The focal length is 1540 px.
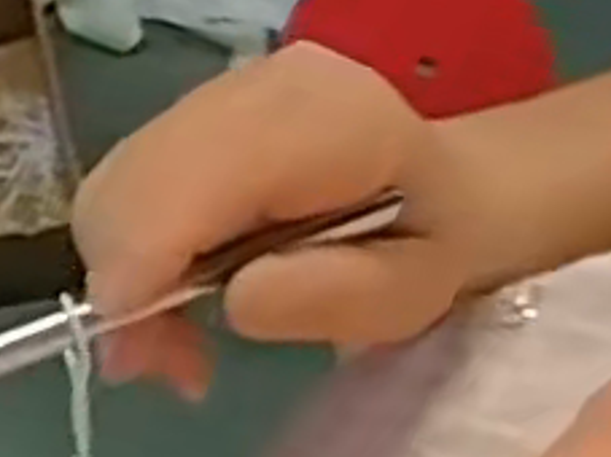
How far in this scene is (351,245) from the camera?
33.5 centimetres

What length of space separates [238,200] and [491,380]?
8.1 centimetres

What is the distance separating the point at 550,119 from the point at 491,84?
116.2cm

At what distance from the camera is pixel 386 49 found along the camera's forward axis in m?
1.582

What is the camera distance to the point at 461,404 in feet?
1.174

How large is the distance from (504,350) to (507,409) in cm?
1.9

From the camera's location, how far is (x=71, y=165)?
5.663 feet

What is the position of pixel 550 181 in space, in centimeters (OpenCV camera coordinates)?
(6.5, -1.3, 42.1)

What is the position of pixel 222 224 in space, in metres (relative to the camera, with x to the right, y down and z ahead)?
(-0.017, -0.001, 0.312)

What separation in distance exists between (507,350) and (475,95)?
4.108 ft

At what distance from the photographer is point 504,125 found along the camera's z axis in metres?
0.435

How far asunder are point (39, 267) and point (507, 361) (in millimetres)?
1225

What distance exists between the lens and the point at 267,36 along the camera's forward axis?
183.2 cm

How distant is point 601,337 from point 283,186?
0.273 feet

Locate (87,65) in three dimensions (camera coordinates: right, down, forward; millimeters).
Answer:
(-258, -194, 1811)

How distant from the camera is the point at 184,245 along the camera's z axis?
1.012 ft

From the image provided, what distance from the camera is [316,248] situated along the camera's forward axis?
1.070 feet

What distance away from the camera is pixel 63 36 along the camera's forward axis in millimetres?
1800
